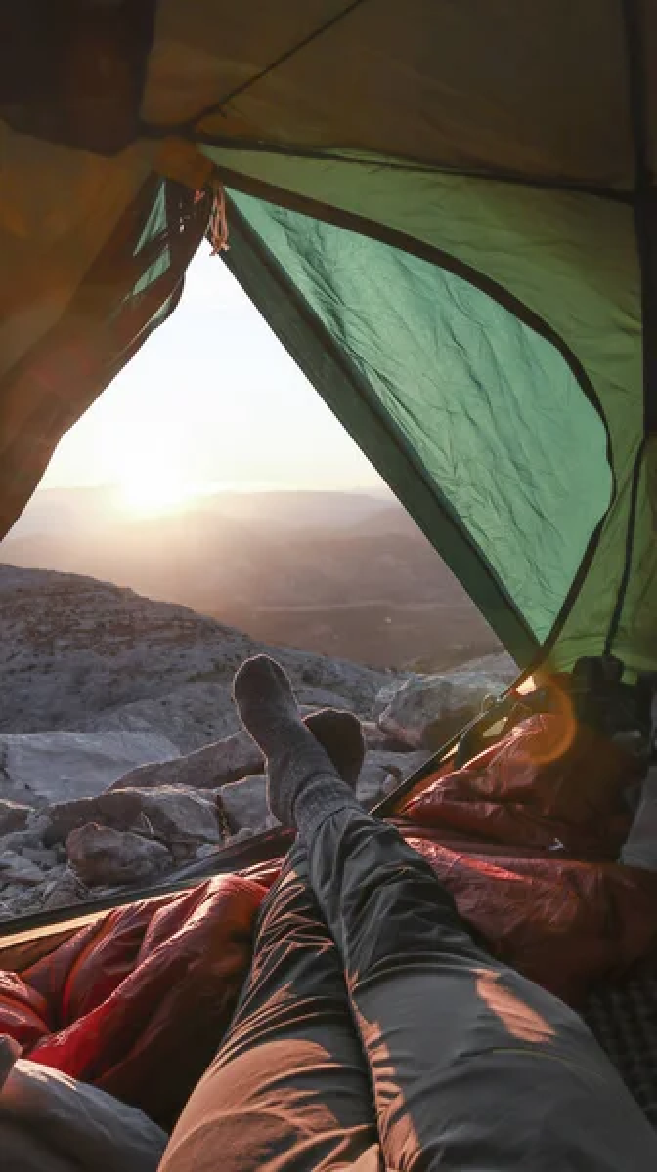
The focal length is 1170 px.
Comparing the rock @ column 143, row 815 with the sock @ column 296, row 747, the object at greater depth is the rock.
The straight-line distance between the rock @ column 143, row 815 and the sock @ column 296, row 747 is 0.58 m.
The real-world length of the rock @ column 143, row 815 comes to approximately 0.35 m.
